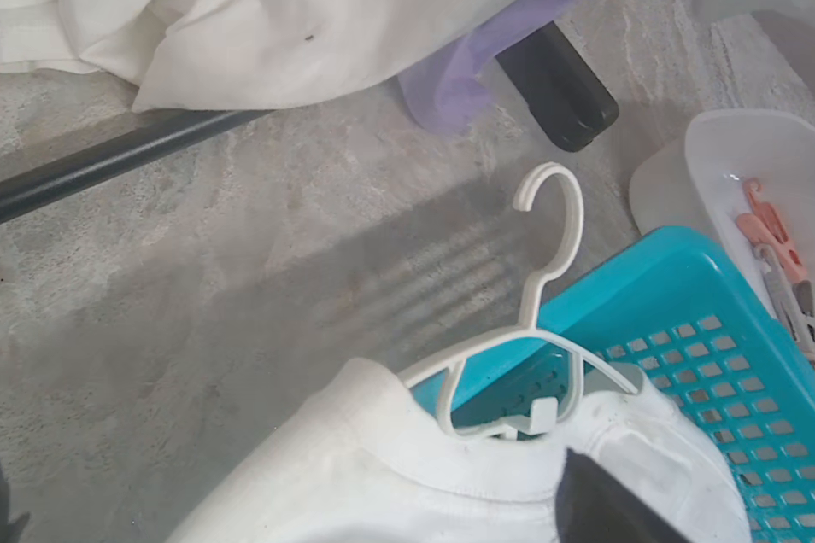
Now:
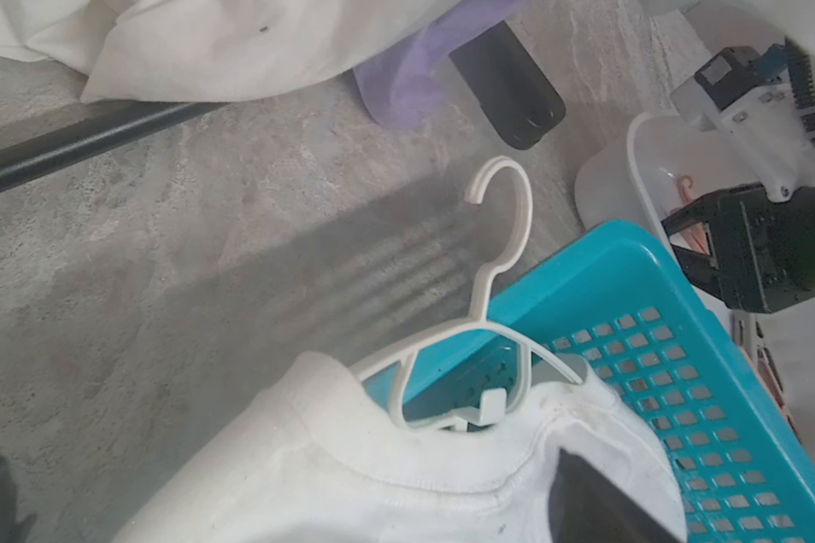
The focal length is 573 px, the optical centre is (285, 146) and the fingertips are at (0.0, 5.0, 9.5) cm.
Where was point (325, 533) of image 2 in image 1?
[375, 536]
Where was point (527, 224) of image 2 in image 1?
[578, 230]
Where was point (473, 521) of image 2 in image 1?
[524, 530]
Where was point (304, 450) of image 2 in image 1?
[353, 454]
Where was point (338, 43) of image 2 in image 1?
[383, 50]
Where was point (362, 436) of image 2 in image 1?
[411, 442]
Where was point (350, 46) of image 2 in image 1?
[395, 52]
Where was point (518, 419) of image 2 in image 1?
[570, 429]
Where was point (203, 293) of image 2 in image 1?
[251, 297]
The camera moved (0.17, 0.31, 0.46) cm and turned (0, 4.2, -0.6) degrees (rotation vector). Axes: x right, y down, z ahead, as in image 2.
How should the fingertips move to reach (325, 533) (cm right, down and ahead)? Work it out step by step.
In image 1: (375, 536)
Lens distortion: small
Without the rotation = (375, 536) rotated by (0, -4.2, 0.6) degrees = (328, 533)
Disparity in x = 328 - 325 = 3 px, too small to triangulate
Depth by eye ≈ 19.1 cm
Right of the camera ≈ 1.4 cm
Down from the camera ≈ 12.1 cm
From the fingertips = (right, down, depth) - fingertips = (1.4, 12.1, 19.1) - (0.0, 5.0, 9.5) = (1.4, 7.1, 9.6) cm
Between the fingers? no
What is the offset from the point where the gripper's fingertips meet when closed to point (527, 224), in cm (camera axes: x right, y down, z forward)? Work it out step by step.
In image 1: (578, 230)
Lens distortion: small
Without the rotation = (578, 230) rotated by (0, -4.2, 0.6) degrees = (526, 230)
Disparity in y = 230 - 224 = 6 px, too small to triangulate
Depth by eye ≈ 24.2 cm
Right of the camera ≈ 10.2 cm
Down from the camera ≈ 3.1 cm
From the fingertips = (right, down, depth) - fingertips = (10.2, 3.1, 24.2) - (0.0, 5.0, 9.5) = (10.2, -1.9, 14.7) cm
Between the fingers? no
